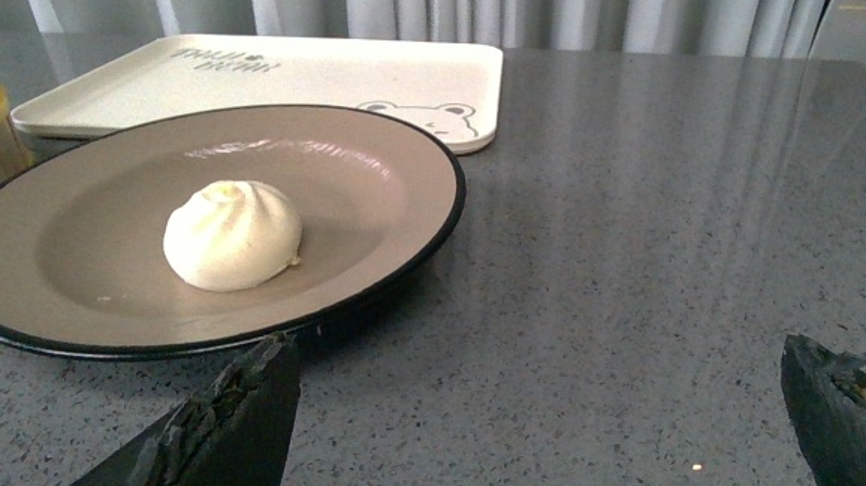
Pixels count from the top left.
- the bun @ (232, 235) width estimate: 0.058 m
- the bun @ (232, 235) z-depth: 0.249 m
